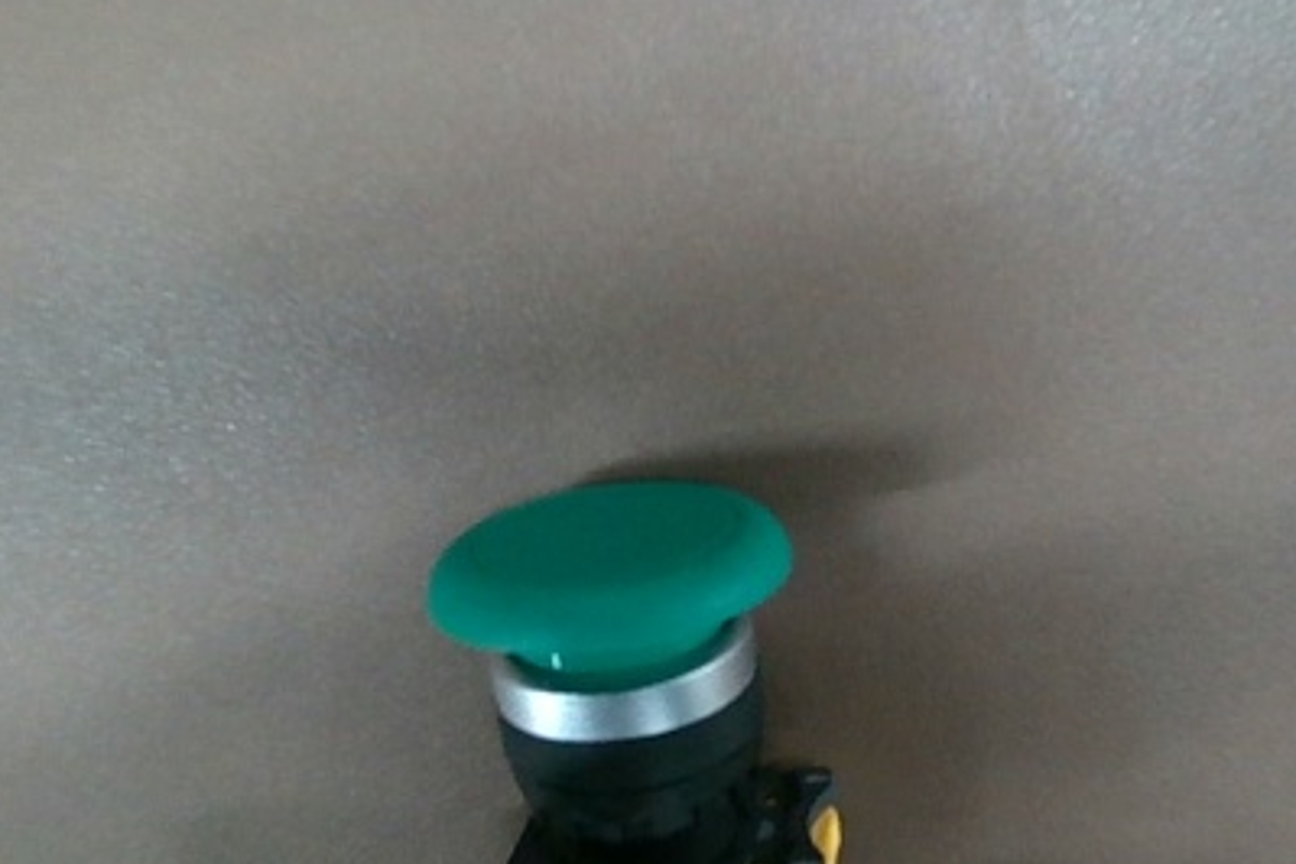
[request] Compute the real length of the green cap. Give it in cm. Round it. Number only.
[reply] 4
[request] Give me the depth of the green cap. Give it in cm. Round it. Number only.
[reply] 14
